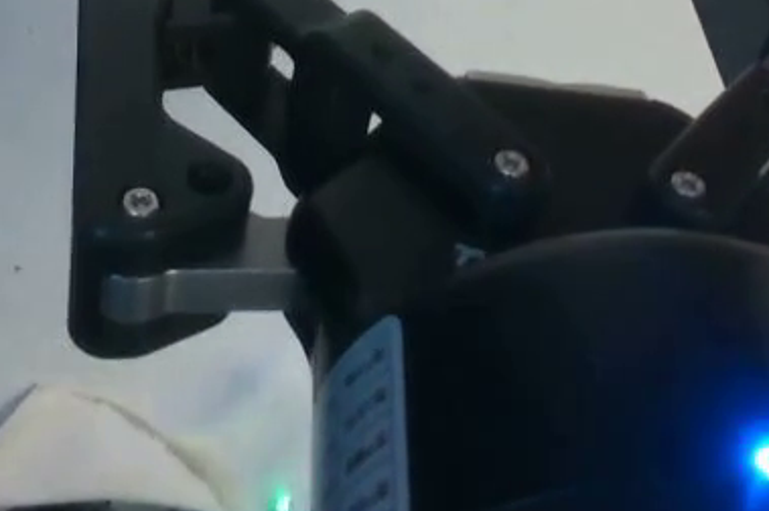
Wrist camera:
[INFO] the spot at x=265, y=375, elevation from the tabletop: 0.00 m
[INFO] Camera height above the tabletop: 0.41 m
